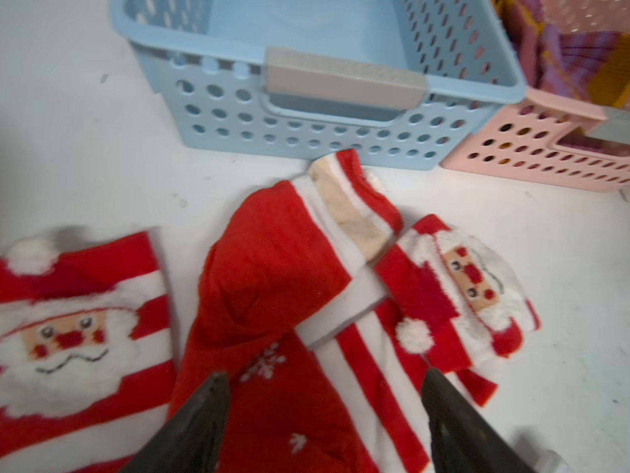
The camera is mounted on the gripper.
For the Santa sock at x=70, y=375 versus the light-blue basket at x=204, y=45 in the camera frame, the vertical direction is down.
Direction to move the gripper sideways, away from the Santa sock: right.
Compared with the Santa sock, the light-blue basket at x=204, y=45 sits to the right in the photo.
